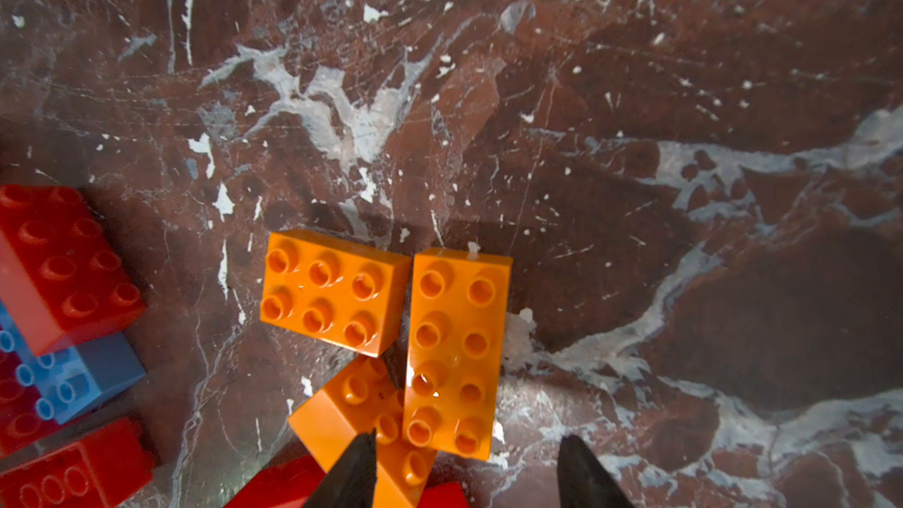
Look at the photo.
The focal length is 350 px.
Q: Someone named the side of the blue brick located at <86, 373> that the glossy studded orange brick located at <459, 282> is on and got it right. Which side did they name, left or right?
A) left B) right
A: B
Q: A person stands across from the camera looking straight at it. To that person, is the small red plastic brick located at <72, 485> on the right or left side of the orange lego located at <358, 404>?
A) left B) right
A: B
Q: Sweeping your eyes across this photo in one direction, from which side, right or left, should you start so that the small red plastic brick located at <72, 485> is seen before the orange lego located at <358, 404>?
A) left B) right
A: A
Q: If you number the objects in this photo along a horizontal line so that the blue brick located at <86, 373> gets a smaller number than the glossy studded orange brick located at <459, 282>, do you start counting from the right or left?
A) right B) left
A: B
